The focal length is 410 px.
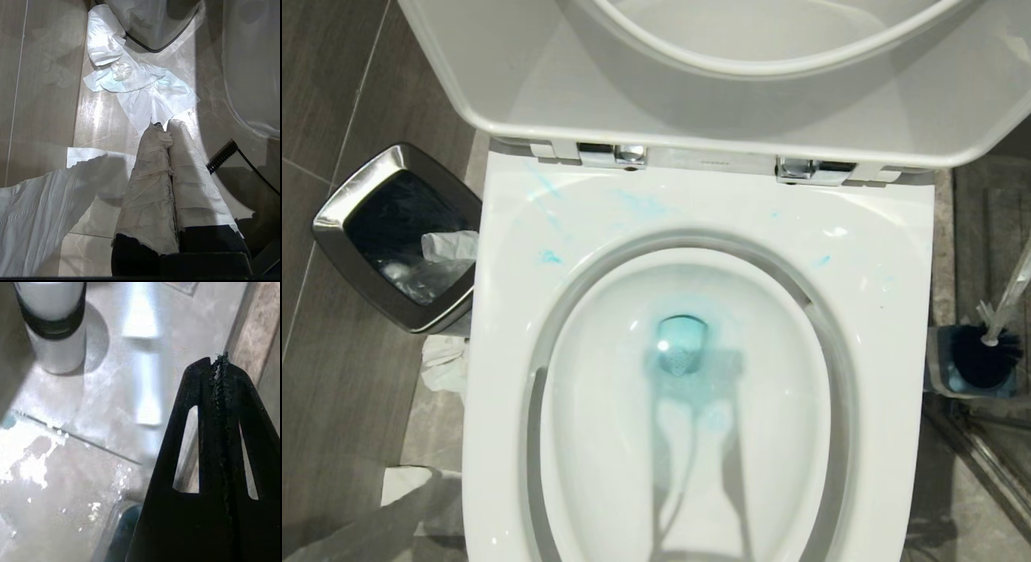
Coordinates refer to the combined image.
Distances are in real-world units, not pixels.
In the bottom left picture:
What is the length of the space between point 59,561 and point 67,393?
0.634ft

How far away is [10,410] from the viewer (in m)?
0.50

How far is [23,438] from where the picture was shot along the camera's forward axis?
49.6 centimetres

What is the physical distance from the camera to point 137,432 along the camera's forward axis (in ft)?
1.69

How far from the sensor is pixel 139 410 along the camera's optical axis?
0.52m

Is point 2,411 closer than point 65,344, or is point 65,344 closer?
point 65,344

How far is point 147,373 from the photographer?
1.734 ft

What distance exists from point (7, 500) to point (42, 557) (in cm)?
7.4

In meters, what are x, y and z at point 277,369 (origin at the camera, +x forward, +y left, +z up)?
(0.531, -0.184, 0.071)

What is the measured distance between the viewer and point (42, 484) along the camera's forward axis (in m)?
0.49

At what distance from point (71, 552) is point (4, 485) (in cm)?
10.7

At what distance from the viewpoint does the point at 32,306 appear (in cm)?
32.7

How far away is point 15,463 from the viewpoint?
0.49m

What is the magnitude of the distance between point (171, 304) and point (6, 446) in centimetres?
27.8

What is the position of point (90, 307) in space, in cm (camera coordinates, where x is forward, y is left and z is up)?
(53.3, 6.4, 15.0)

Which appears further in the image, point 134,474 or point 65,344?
point 134,474

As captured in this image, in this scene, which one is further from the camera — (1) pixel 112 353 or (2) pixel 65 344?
(1) pixel 112 353
